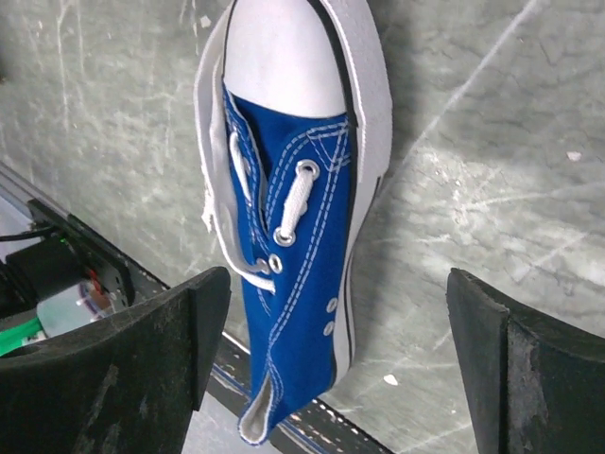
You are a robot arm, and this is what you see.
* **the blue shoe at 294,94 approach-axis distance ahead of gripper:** 0.059 m
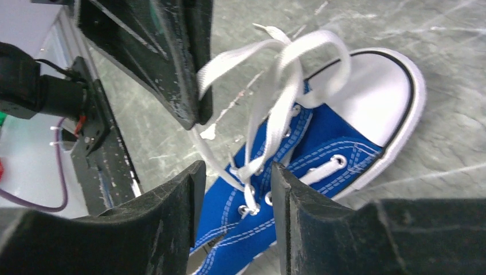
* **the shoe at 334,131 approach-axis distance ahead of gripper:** 0.024 m
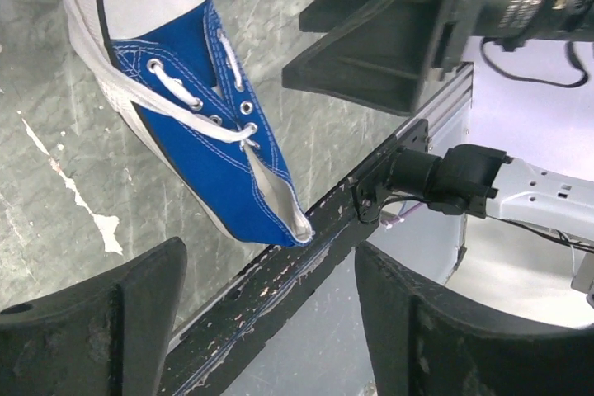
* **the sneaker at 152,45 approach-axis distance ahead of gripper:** 0.120 m
